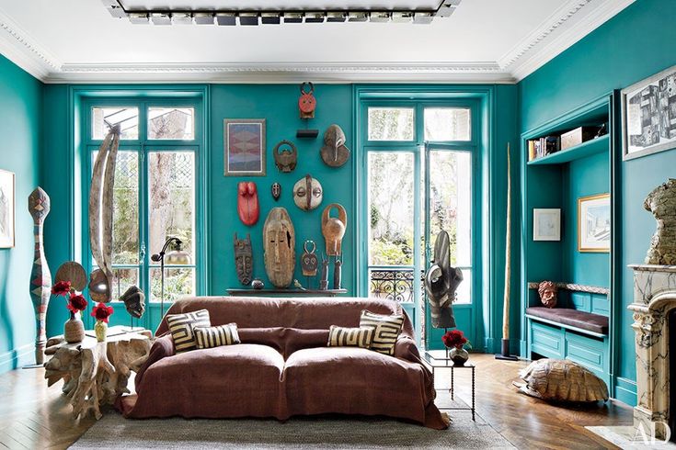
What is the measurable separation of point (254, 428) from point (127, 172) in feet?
13.1

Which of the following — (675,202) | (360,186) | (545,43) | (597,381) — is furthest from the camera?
(360,186)

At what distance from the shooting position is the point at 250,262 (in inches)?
235

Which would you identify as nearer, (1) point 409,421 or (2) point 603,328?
(1) point 409,421

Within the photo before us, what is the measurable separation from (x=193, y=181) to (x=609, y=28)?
4591mm

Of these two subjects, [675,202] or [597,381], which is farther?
[597,381]

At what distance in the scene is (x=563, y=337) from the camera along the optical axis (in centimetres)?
505

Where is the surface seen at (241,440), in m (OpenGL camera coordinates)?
(-0.61, -1.37, -3.33)

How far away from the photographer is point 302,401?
12.0 feet

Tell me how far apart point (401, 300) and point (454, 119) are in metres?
2.31

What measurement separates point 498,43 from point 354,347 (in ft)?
11.4

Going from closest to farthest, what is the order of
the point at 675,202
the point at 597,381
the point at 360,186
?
the point at 675,202
the point at 597,381
the point at 360,186

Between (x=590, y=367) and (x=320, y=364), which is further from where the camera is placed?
(x=590, y=367)

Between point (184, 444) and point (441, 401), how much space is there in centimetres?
202

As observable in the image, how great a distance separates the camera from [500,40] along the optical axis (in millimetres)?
5312

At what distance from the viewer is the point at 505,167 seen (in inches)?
243

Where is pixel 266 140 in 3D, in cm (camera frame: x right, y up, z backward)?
(-84, 99, -613)

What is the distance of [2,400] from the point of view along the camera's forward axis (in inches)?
166

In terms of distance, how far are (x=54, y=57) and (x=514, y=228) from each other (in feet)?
17.8

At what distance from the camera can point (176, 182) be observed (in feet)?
20.7

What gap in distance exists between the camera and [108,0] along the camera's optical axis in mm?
4172

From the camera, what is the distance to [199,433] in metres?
3.42

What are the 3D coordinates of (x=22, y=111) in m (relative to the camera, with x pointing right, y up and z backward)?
(-3.38, 1.22, -5.63)
